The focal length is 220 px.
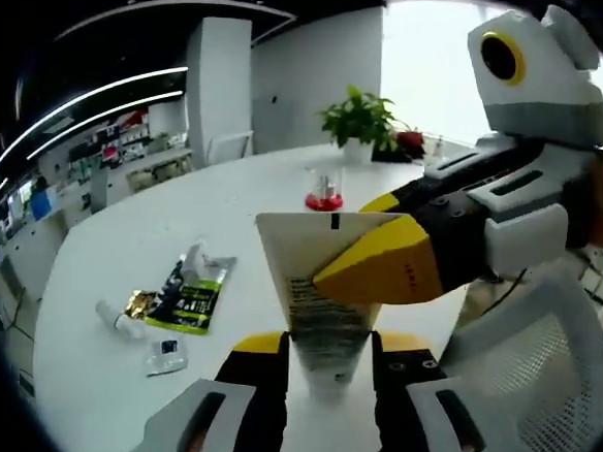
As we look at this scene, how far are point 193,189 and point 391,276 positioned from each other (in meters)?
0.83

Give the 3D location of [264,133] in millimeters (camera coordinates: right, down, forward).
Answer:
(-582, -1419, 3134)

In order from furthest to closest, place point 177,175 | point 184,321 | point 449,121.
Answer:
point 177,175, point 449,121, point 184,321

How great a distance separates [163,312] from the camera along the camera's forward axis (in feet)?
0.84

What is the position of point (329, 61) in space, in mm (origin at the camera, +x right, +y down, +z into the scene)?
(281, -1985, 2067)

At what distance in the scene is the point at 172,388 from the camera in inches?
6.27

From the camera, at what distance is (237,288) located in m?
0.30

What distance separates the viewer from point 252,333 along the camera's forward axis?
23.6 centimetres

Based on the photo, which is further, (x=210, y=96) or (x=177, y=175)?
(x=177, y=175)

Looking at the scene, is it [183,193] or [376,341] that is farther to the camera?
[183,193]

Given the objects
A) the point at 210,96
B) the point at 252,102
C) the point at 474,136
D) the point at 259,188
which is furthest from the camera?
the point at 252,102

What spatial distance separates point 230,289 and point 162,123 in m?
6.02

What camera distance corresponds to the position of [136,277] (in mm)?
322

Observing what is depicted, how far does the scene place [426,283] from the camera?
0.06 meters

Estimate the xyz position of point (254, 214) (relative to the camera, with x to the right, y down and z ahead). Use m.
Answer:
(-0.113, -0.029, 0.520)

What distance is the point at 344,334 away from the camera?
4.08 inches

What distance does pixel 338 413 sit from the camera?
0.15 metres

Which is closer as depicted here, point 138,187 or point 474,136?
point 474,136

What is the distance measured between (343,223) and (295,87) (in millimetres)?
3036

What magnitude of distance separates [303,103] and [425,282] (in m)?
2.95

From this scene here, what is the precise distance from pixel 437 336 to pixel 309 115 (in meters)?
2.81

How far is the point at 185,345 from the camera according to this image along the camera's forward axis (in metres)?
0.21

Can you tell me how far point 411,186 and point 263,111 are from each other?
3416mm
